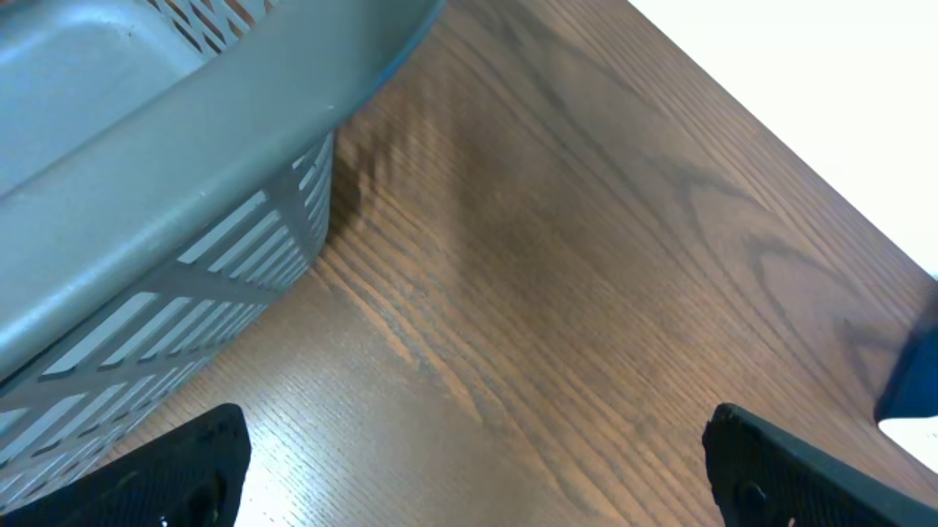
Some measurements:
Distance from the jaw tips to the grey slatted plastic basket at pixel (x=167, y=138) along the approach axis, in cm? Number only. 1.1
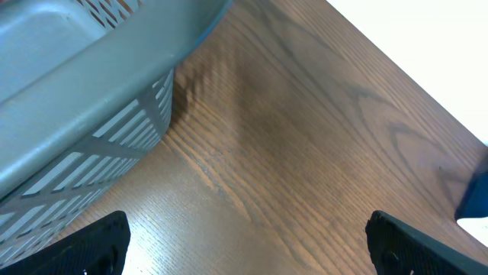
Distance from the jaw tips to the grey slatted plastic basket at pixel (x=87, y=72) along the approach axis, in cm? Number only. 1.1
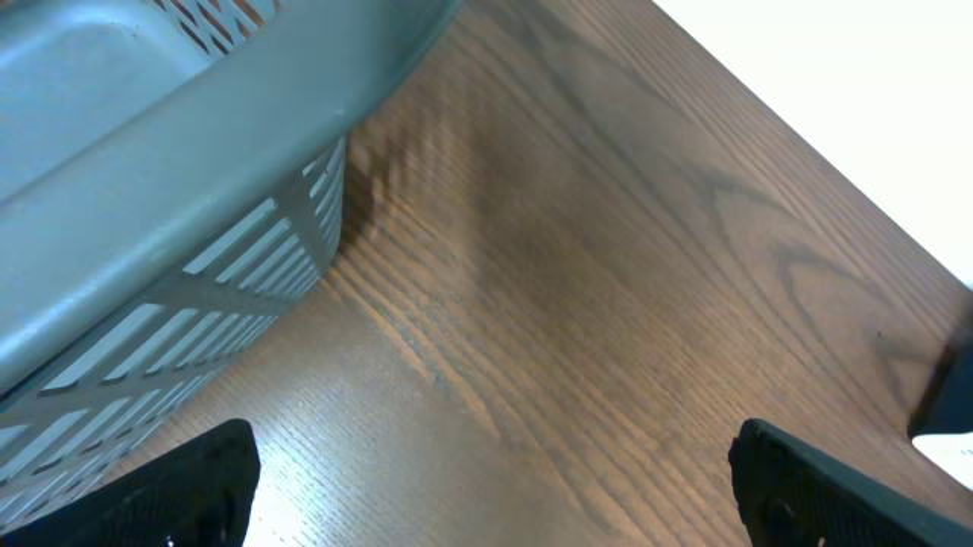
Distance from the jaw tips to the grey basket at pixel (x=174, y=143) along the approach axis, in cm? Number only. 1.1
